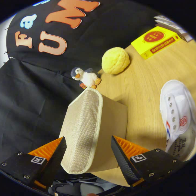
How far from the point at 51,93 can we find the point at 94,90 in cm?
91.3

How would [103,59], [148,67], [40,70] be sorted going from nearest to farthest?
[148,67], [103,59], [40,70]

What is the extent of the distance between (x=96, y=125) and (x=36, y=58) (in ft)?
3.532

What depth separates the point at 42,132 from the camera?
793 millimetres

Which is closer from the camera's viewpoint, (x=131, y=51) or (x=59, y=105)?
(x=131, y=51)

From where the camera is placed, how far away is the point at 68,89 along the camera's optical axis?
104.2 cm

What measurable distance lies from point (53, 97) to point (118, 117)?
93.6 centimetres

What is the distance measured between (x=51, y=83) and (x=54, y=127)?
609 mm

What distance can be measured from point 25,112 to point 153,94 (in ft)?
3.623

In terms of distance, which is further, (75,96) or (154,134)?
(75,96)

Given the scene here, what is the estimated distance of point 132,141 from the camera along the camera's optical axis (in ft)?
0.767

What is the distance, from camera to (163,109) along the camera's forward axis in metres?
0.194

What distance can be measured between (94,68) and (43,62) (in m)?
0.606

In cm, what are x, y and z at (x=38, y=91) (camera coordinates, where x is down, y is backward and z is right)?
(-9.0, -87.3, -68.2)

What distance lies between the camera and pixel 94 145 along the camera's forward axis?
174 millimetres

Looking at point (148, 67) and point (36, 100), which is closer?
point (148, 67)

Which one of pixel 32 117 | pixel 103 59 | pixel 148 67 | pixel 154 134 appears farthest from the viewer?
pixel 32 117

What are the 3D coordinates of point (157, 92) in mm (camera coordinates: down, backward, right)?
(-24, -242, 196)

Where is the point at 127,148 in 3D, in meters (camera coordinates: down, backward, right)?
(0.075, -0.096, 0.042)

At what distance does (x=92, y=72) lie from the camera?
62.3cm

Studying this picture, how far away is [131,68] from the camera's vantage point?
404 millimetres

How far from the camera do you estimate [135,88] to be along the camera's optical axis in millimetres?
339

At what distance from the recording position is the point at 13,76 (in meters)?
0.706
